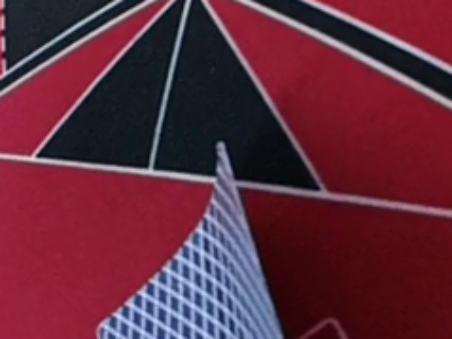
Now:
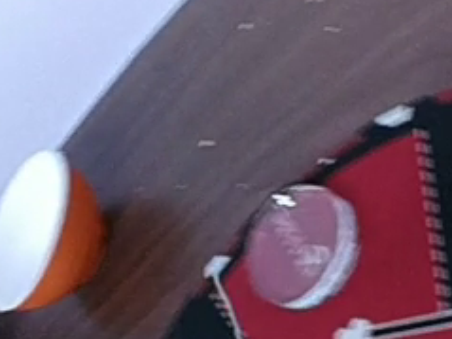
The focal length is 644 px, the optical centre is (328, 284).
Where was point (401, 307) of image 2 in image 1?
out of view
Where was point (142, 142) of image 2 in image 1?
out of view
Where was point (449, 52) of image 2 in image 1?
out of view
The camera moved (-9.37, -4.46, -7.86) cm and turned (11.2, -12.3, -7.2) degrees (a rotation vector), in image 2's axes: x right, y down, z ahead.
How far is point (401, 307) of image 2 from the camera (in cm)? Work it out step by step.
Same point in image 1: out of view, so can't triangulate
Depth by eye ≈ 27.0 cm
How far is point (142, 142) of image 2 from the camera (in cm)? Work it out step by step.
Same point in image 1: out of view, so can't triangulate
Depth by eye ≈ 44.2 cm
